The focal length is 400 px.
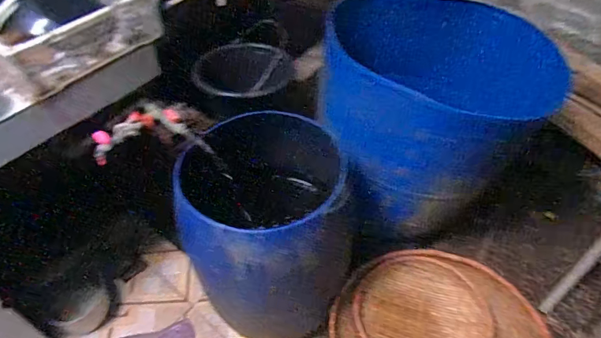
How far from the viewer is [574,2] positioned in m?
1.556

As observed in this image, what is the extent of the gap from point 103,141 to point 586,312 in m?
1.543

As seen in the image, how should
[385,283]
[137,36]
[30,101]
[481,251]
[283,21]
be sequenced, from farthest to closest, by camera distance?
[283,21] > [481,251] > [385,283] > [137,36] > [30,101]

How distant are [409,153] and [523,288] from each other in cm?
61.9

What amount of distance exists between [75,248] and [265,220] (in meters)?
0.737

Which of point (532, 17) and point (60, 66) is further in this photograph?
point (532, 17)

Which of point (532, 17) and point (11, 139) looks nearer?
point (11, 139)

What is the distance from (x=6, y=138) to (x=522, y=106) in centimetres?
142.2

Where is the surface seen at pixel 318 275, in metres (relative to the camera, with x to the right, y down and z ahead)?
(0.059, 0.382, 1.408)

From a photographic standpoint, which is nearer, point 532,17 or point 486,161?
point 486,161

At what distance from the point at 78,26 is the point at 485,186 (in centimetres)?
132.1

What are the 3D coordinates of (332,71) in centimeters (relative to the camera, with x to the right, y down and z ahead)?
(9.3, -30.2, 129.3)

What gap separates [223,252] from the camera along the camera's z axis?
4.204 feet

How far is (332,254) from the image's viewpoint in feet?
4.597

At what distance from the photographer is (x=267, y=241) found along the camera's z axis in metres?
1.355

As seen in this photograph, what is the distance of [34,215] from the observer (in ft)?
3.922

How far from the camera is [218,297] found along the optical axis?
1.316 metres

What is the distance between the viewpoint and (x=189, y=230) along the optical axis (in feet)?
3.751

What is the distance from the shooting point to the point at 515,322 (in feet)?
3.792

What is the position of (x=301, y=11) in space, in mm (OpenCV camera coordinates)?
(-9, -815, 2146)

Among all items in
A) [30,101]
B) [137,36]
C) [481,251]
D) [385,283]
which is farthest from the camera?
[481,251]

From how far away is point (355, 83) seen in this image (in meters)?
1.303

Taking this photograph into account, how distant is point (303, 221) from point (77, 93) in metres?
0.817
